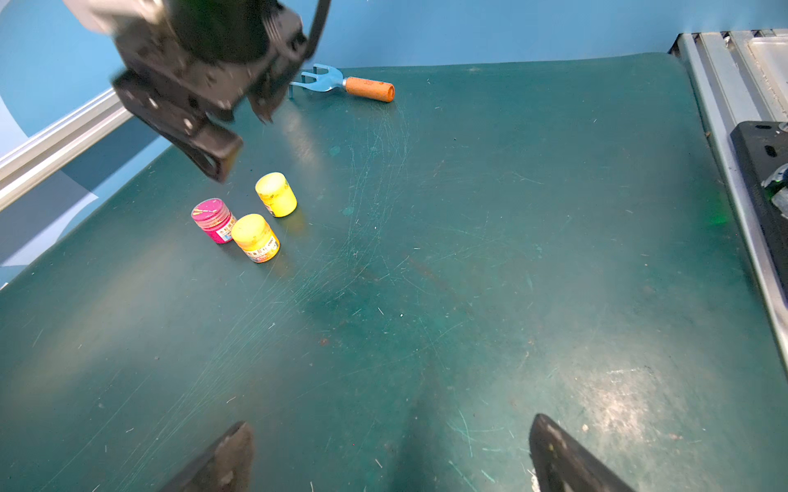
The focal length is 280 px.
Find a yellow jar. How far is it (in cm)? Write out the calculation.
Position in the image: (255, 238)
Edge pixels: (241, 248), (270, 227)
Size in the image = √((270 − 241)² + (248 − 227)²) = 36 px
Real size ≈ 3.2 cm
Depth = focal length × real size / size in the image = 280 × 3.2 / 36 = 24.9 cm
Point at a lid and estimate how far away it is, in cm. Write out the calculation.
Position in the image: (272, 181)
Edge pixels: (256, 191), (284, 177)
Size in the image = √((284 − 256)² + (191 − 177)²) = 31 px
Real size ≈ 3.2 cm
Depth = focal length × real size / size in the image = 280 × 3.2 / 31 = 28.9 cm
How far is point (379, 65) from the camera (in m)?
0.493
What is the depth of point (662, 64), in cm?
35.2
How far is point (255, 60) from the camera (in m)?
0.152
